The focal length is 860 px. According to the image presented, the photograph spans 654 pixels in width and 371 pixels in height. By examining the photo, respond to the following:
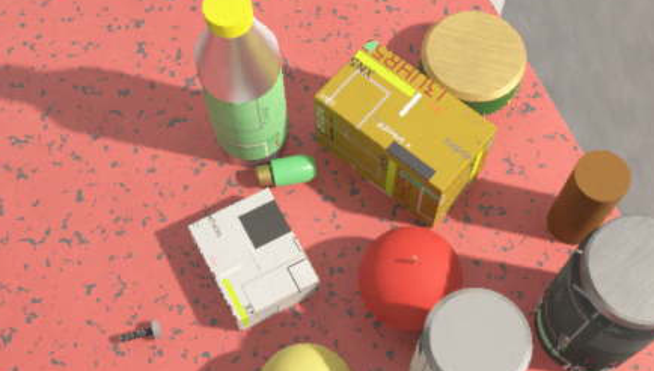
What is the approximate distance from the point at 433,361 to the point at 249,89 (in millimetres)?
216

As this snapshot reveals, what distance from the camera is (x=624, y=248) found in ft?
1.68

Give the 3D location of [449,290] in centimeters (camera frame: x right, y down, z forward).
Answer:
(8.4, 7.2, 58.6)

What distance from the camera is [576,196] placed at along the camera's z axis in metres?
0.59

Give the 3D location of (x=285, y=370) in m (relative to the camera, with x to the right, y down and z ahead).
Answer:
(-0.027, 0.120, 0.559)

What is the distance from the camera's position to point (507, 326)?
0.51m

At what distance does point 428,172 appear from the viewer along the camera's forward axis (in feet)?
1.99

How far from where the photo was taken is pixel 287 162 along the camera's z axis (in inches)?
26.26

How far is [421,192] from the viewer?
2.054ft

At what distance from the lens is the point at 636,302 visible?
497 millimetres

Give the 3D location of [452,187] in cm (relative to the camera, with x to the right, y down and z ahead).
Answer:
(9.1, 0.2, 62.4)

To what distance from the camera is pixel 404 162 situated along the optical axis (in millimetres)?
609

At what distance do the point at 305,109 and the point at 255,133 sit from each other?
0.277 ft

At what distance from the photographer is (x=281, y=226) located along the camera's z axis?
0.64 meters
